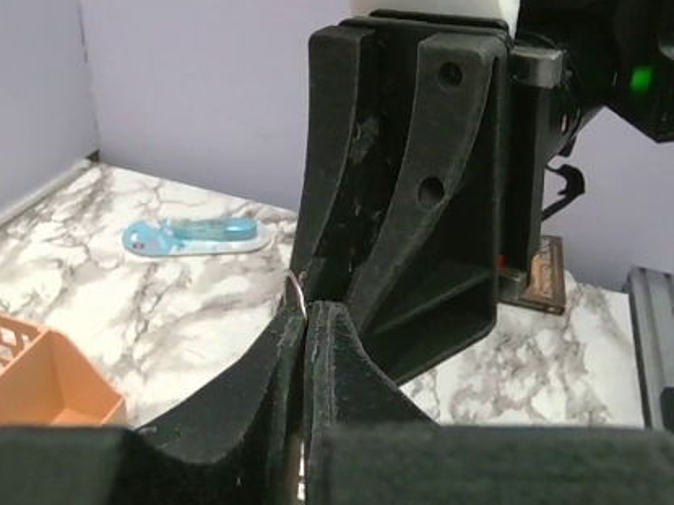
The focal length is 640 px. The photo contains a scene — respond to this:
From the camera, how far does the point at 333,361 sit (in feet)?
0.340

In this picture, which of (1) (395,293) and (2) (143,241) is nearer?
(1) (395,293)

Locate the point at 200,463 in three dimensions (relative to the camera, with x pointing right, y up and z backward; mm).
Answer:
(-9, -14, -42)

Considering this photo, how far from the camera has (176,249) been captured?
72.5 centimetres

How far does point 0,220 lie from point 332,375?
2.493 feet

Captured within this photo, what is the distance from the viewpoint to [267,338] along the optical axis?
117mm

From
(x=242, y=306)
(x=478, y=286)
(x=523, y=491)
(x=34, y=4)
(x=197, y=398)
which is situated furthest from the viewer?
(x=34, y=4)

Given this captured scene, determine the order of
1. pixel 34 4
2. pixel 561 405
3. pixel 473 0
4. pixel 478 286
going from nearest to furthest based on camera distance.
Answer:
pixel 473 0, pixel 478 286, pixel 561 405, pixel 34 4

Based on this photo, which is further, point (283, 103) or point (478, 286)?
point (283, 103)

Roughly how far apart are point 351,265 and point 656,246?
0.670 m

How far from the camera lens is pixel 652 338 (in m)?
0.674

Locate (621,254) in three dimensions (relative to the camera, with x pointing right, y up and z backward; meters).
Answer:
(0.349, -0.002, -0.775)

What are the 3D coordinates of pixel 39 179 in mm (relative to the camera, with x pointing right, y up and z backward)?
(-384, 94, -821)

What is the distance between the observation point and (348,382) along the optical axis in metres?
0.095

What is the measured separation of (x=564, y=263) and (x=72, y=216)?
2.003 feet

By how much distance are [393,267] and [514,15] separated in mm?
83

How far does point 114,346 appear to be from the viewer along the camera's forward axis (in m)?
0.594

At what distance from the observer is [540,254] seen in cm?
75.9

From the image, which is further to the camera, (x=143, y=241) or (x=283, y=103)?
(x=283, y=103)

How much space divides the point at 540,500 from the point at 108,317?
25.19 inches

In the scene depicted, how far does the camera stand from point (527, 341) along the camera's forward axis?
65.7cm

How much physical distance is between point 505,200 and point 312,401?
140 millimetres

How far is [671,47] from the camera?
24.2cm
